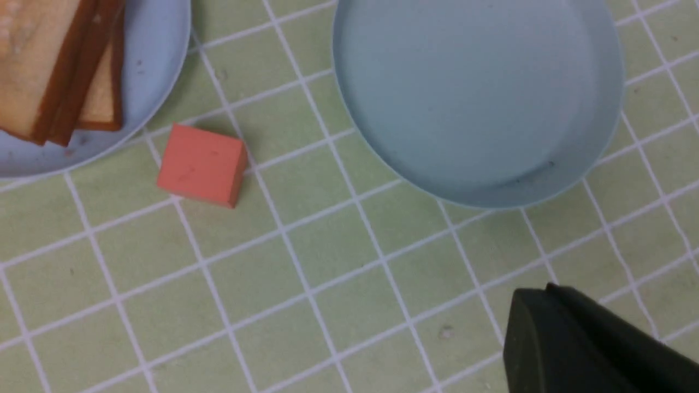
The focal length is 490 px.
Using depth, how far is point (603, 73) from point (261, 64)? Answer in cm. Leave out the unit.

24.0

Could you tell me how far apart point (10, 66) and point (218, 188) really are? Answer in cm. Leave out the unit.

12.8

Depth comparison between point (21, 302) and point (603, 73): which is farther?

point (603, 73)

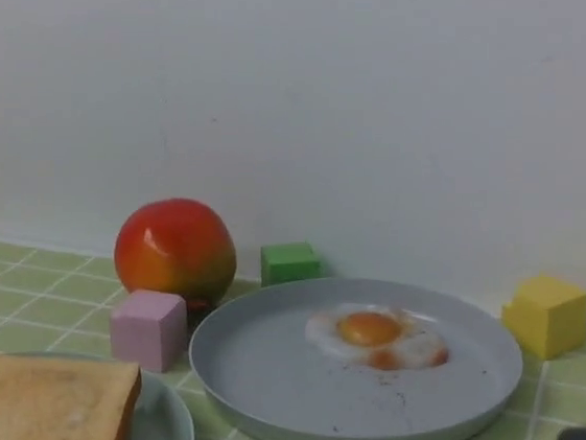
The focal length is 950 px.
Using depth, how far is point (47, 47) from point (349, 313)? Answer in cm. Leave out the unit.

28.4

Could you tell me how far apart point (170, 98) and point (220, 149) really are? Answer in cm. Leave out the unit.

4.9

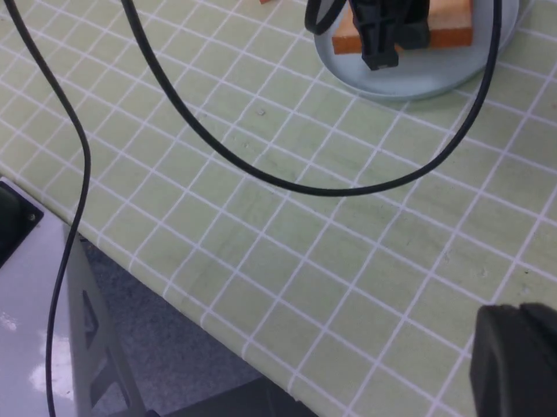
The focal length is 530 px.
Using depth, how far is point (265, 347) from point (398, 280)? Answer in cm. Leave out the unit.

11.8

Could you tell me how far apart point (358, 361) and point (379, 244) really are? Answer in cm. Leave out the unit.

9.5

